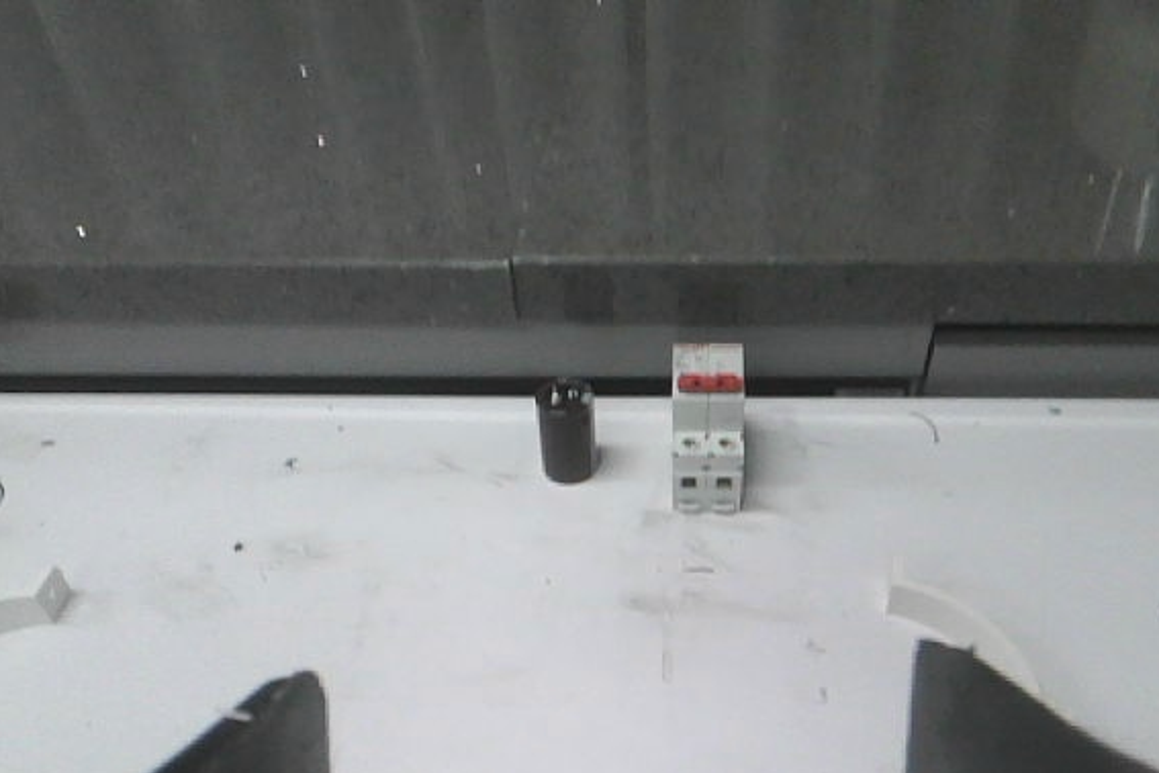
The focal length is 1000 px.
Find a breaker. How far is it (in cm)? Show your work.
Pixel: (706, 369)
Edge pixels: (708, 344), (708, 510)
Apparent size = 510 - 344 = 166 px
Actual size ≈ 8.3 cm
Depth = focal length × actual size / apparent size = 1000 × 8.3 / 166 = 50.0 cm
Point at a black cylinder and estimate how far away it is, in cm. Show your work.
Pixel: (565, 399)
Edge pixels: (563, 378), (570, 480)
Apparent size = √((570 - 563)² + (480 - 378)²) = 102 px
Actual size ≈ 5.5 cm
Depth = focal length × actual size / apparent size = 1000 × 5.5 / 102 = 53.9 cm
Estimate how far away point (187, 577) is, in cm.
49.8
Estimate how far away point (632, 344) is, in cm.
56.8
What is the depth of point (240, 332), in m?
0.577
